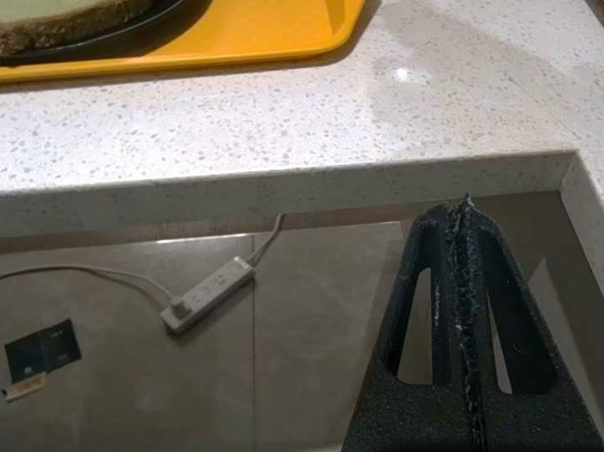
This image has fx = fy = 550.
In camera coordinates, the point at column 112, row 438 has a depth of 108.0 cm.
The z-distance from the camera to the point at column 431, row 90 is 34.3 cm.
Depth-wise, the point at column 12, row 267 exceeds the point at column 233, row 410 by 27.9 cm.
The depth of the point at column 85, row 256 is 136.4 cm.
As far as I can tell, the point at column 231, row 307 is 123.6 cm from the camera.
The distance separating the point at column 112, row 438 and the point at column 12, row 267 is roughly 51.0 cm.
